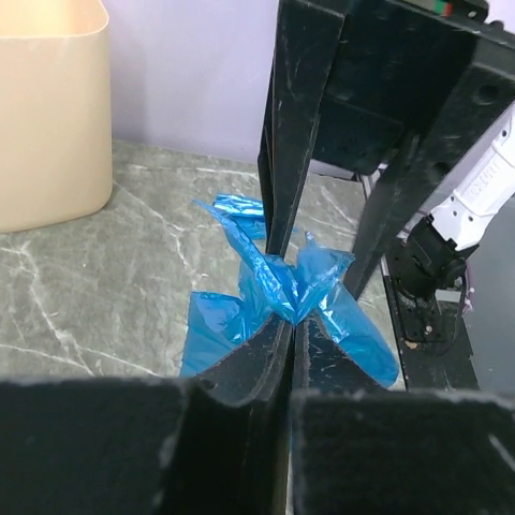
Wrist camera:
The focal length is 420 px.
Question: Does moving the trash bin @ (41, 50) to the image centre require increasing its x-coordinate?
Answer: yes

Question: If the camera pans right, does the trash bin @ (41, 50) leave the frame later or earlier than whatever is at the centre right now?
Answer: earlier

